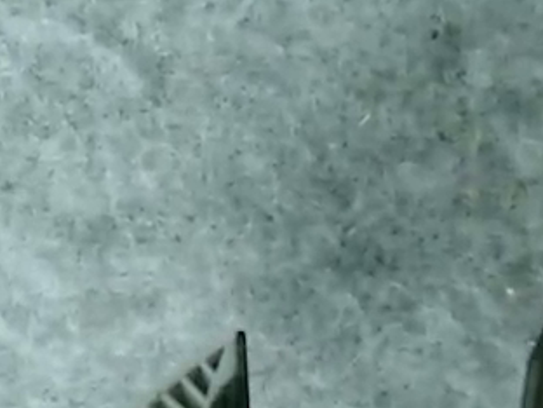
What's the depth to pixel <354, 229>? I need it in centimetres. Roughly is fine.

Pixel <354, 229> sits about 15 centimetres away.

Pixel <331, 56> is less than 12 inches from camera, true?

Yes.

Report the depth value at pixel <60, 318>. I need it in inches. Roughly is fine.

About 6 inches.

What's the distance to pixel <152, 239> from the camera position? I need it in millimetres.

It's about 153 millimetres away.

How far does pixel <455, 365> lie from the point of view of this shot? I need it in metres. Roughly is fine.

It's about 0.15 metres away.

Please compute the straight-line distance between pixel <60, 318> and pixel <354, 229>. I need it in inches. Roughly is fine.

I get 2 inches.

